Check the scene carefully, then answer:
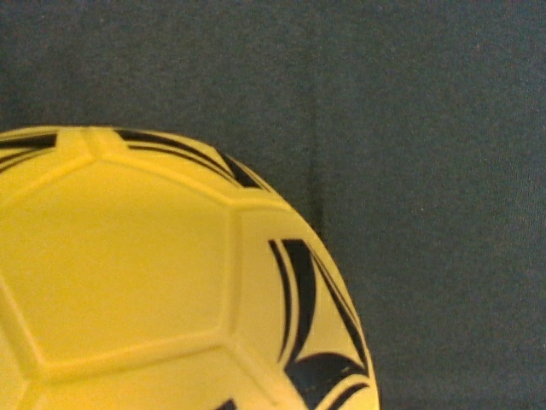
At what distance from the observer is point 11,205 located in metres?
0.113

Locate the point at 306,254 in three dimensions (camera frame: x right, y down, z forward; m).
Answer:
(0.009, 0.013, 0.136)

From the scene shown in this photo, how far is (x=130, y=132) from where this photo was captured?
0.146 m

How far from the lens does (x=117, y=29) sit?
0.233 metres

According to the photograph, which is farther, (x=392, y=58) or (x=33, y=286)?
(x=392, y=58)

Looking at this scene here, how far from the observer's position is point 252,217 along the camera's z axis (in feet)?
0.424

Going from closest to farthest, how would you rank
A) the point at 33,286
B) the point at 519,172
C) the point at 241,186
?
the point at 33,286 → the point at 241,186 → the point at 519,172

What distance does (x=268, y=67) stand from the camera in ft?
0.756

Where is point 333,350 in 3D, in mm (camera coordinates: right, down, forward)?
(14, 35, 125)

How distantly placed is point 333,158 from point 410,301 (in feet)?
0.235

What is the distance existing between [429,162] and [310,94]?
0.197 feet

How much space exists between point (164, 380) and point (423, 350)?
15.8cm

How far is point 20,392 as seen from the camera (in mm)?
91

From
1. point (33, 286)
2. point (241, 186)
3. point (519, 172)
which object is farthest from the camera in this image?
point (519, 172)

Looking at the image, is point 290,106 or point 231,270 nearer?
point 231,270

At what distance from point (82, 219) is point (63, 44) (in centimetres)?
15.1

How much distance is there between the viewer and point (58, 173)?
12.1 cm

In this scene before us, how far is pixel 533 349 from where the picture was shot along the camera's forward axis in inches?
8.92

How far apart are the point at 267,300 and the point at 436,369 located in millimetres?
142

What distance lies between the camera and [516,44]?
227 mm

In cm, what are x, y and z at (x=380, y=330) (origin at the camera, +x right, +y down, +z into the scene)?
(4.7, 5.5, 22.9)

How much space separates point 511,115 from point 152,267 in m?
0.181

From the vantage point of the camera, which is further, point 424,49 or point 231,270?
point 424,49
